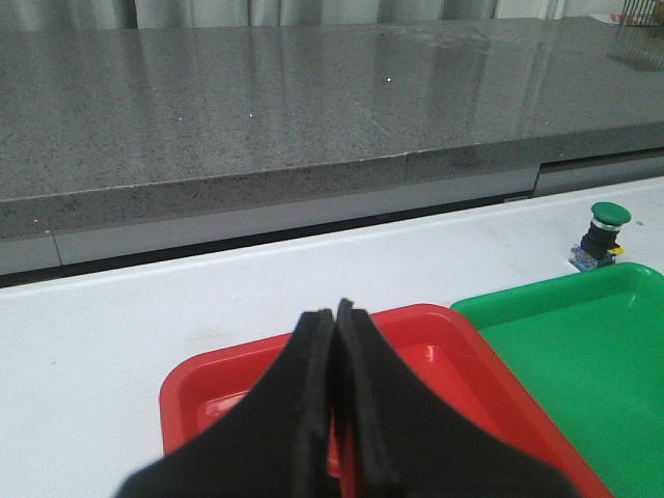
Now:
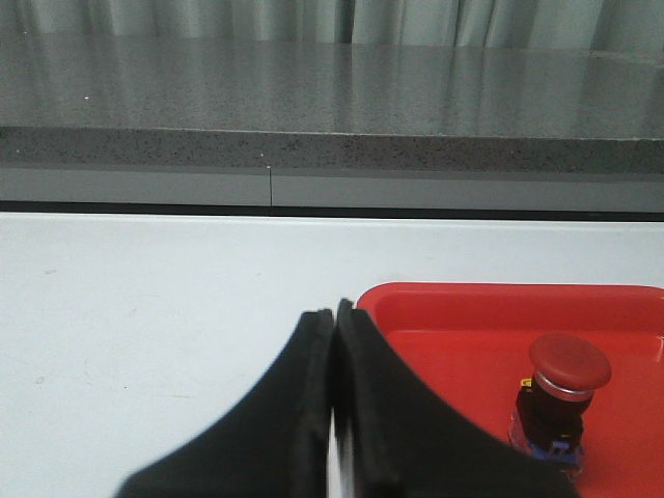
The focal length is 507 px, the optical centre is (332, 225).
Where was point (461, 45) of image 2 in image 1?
[256, 24]
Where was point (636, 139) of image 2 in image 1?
[406, 153]
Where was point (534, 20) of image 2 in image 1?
out of view
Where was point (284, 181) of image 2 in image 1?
[71, 239]
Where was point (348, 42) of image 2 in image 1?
[133, 26]
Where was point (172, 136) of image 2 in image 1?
out of view
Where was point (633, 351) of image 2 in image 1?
[411, 365]
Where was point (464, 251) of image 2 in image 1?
[270, 283]
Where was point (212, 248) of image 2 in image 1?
out of view
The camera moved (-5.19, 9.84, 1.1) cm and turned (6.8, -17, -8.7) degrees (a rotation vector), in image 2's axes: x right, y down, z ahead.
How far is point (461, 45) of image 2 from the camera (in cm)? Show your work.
Match in image 1: (256, 24)
Lens distortion: small
Corrected for the turn = (256, 24) rotated by (-6.8, 17, 8.7) degrees = (433, 92)
Parallax in y = 92 - 45 = 47 px
Pixels from centre = 92 - 225 = -133 px
Depth = (focal length * move down - pixels from centre * move ahead) / parallax = (507 * 9.84 - (-133) * 1.1) / 47 = (4988.88 - (-146.3)) / 47 = 5135.18 / 47 = 109.3 cm
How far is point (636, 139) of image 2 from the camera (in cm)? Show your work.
Match in image 1: (406, 153)
Lens distortion: small
Corrected for the turn = (406, 153) rotated by (-6.8, 17, 8.7) degrees = (576, 235)
Parallax in y = 235 - 139 = 96 px
Pixels from centre = 235 - 225 = 10 px
Depth = (focal length * move down - pixels from centre * move ahead) / parallax = (507 * 9.84 - 10 * 1.1) / 96 = (4988.88 - 11) / 96 = 4977.88 / 96 = 51.9 cm
